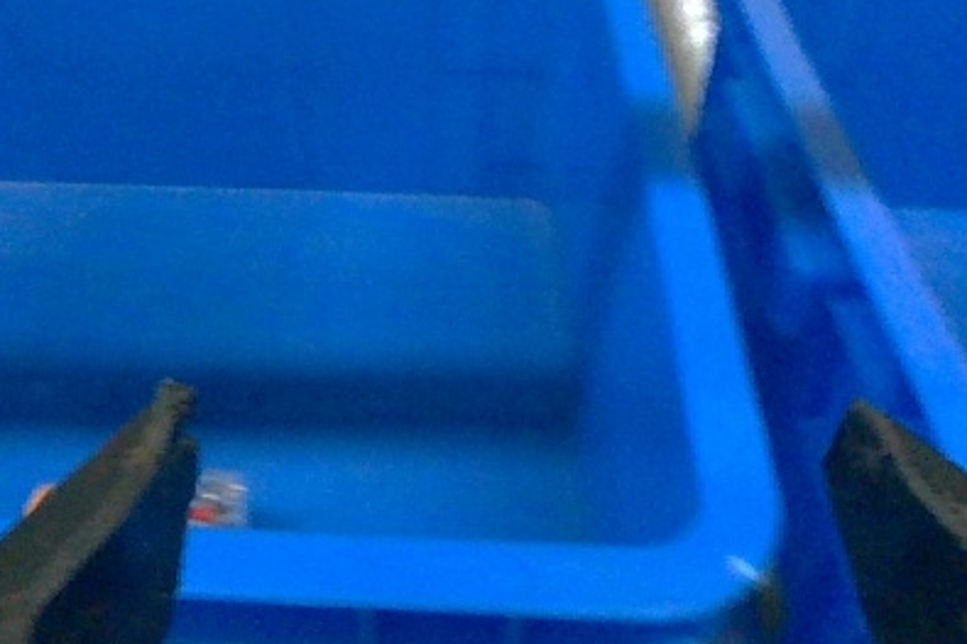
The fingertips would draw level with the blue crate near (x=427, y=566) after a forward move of 0.05 metres.
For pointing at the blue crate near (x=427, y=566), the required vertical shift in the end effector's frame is down.
